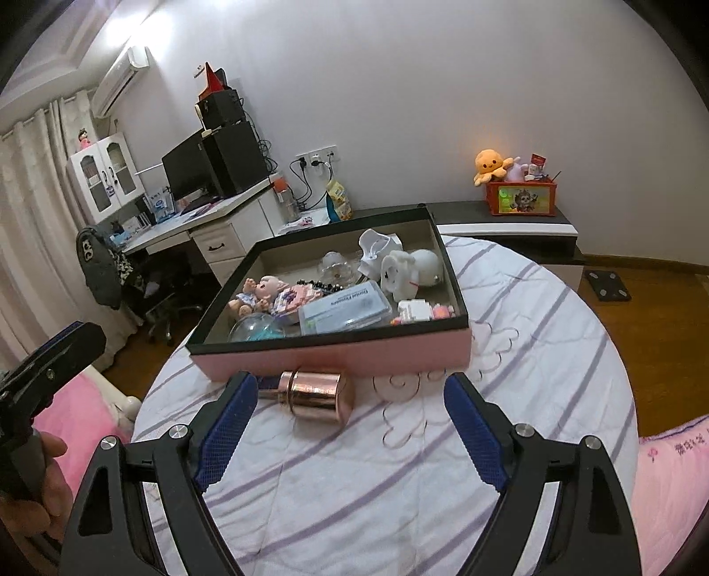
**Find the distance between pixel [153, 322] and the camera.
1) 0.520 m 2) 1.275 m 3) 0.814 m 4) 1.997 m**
4)

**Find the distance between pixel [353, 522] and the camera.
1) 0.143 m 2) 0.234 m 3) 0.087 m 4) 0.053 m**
1)

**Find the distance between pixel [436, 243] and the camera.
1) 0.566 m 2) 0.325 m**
2)

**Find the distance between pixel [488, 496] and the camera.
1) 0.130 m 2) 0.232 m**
1)

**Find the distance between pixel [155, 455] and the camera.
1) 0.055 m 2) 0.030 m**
1)

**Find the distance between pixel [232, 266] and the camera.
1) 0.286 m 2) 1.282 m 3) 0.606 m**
2)

